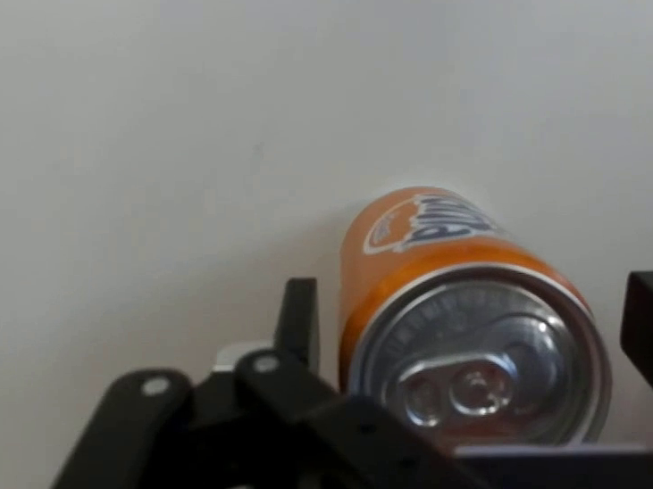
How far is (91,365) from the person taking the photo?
24.8 centimetres

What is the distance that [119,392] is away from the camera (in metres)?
0.112

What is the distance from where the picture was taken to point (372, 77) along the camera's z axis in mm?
225

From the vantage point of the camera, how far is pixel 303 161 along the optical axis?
231mm

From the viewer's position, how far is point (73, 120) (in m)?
0.229

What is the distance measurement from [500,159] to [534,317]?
10.1cm

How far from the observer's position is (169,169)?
0.232m

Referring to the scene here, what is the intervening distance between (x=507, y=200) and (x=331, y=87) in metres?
0.075

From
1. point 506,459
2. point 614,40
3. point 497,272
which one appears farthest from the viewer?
point 614,40

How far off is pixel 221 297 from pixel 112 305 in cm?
4.0

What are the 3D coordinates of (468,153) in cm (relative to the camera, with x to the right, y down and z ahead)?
(5.0, -3.2, 23.0)

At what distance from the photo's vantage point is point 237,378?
11.7 cm

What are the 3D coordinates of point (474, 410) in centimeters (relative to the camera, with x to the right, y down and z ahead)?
(3.3, 3.7, 14.7)

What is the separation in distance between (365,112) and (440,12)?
1.65 inches

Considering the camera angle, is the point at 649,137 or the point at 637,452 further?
the point at 649,137

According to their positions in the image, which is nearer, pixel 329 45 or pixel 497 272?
pixel 497 272

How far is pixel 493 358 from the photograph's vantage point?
143 mm

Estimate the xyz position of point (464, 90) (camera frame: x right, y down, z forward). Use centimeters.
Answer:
(4.8, -5.4, 22.6)

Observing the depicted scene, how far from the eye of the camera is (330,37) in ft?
0.730

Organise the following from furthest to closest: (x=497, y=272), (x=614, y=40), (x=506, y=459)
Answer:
(x=614, y=40)
(x=497, y=272)
(x=506, y=459)

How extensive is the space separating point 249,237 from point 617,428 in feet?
0.527

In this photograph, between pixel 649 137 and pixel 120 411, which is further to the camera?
pixel 649 137

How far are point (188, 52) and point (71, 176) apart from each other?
60mm
